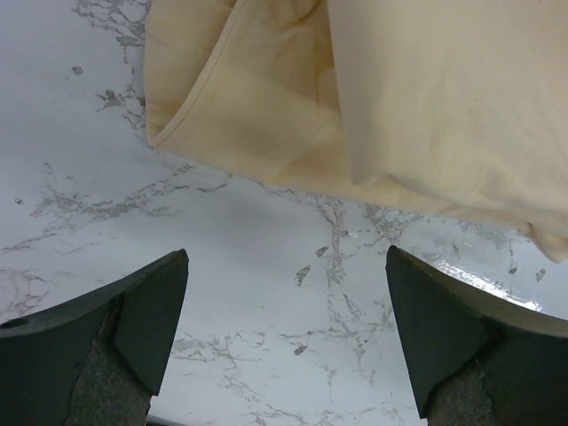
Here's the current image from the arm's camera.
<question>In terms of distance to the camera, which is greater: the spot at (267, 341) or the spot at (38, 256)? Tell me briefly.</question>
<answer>the spot at (267, 341)</answer>
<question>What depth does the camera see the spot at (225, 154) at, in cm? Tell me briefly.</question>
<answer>Looks like 18.9 cm.</answer>
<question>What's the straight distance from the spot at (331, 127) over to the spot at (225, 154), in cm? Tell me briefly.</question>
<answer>6.0 cm or so.</answer>
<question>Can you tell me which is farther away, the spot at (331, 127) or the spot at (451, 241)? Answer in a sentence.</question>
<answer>The spot at (451, 241) is further away.</answer>
